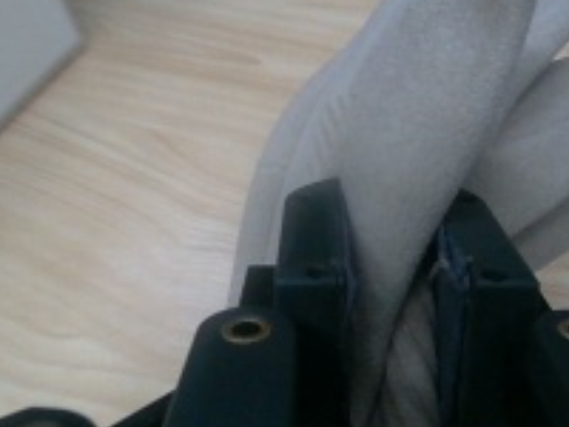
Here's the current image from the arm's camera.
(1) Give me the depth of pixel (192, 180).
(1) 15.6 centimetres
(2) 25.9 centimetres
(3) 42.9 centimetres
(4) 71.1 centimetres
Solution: 2
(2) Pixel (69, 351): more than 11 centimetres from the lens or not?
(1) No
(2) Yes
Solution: 2
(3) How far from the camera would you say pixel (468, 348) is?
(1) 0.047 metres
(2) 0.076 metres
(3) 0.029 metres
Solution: 2
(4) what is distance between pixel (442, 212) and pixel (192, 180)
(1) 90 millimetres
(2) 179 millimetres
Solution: 2
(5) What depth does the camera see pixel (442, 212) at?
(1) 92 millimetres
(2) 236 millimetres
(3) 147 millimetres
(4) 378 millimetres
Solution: 1
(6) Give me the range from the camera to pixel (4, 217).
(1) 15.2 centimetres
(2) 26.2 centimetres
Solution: 2
